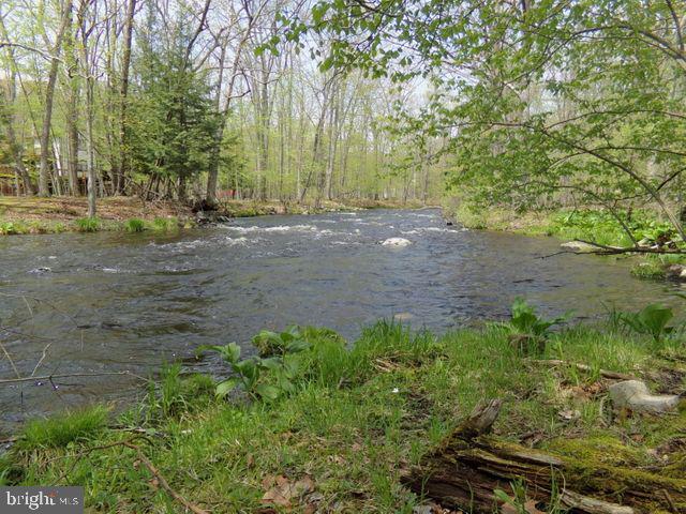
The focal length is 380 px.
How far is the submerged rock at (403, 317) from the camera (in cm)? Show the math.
Opposite edges: (393, 316), (413, 316)
Actual span ~ 31.2 cm
Apparent span = 413 - 393 = 20 px
Distance = focal length * actual span / apparent span = 380 * 31.2 / 20 = 592.8 cm
